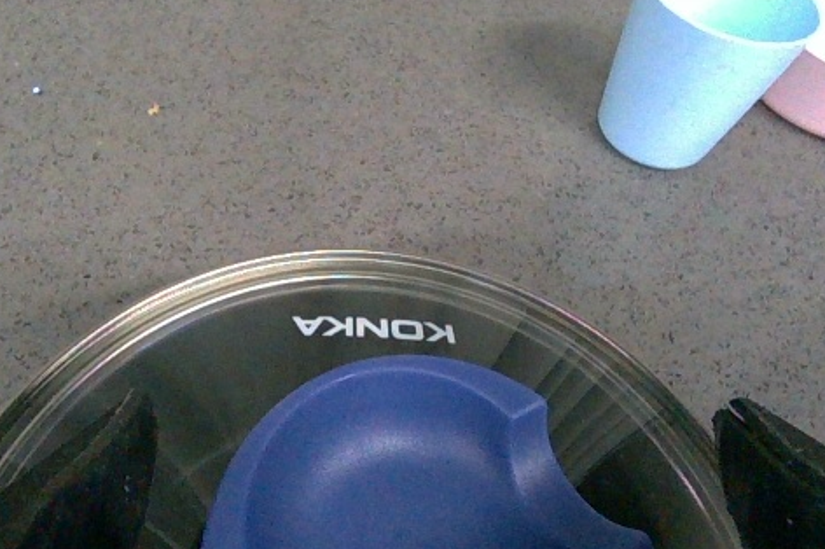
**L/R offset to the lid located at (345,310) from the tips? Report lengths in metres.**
0.014 m to the left or so.

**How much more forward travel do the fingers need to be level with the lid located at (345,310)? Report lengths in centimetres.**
It's 6.0 cm.

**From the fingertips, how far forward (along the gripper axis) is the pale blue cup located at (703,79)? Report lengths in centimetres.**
21.6 cm.

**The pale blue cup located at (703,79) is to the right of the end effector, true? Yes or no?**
Yes.

